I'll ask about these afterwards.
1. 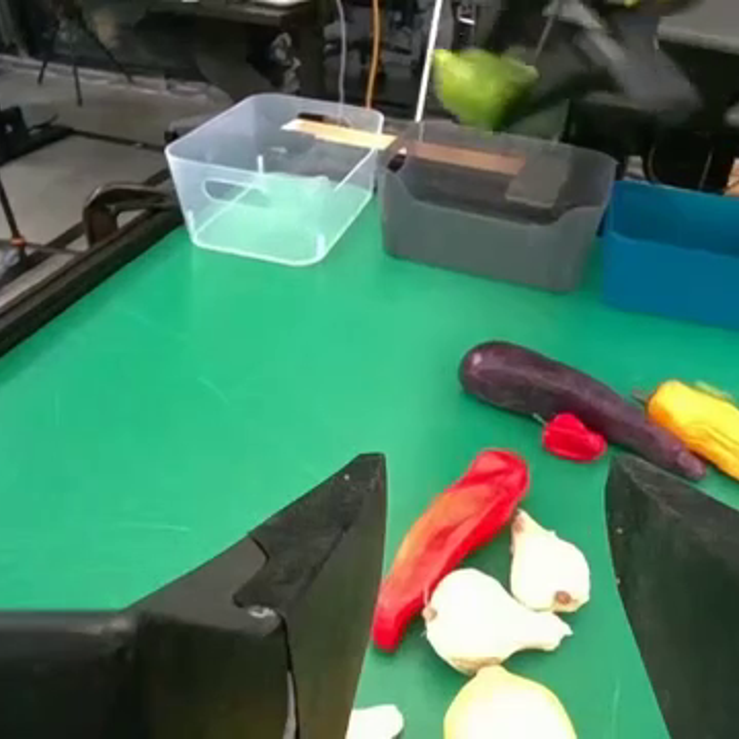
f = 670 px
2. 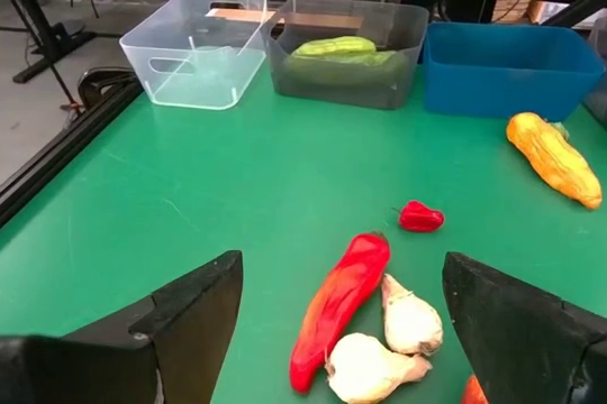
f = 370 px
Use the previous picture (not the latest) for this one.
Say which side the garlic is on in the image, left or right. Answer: right
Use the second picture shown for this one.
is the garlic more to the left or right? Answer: right
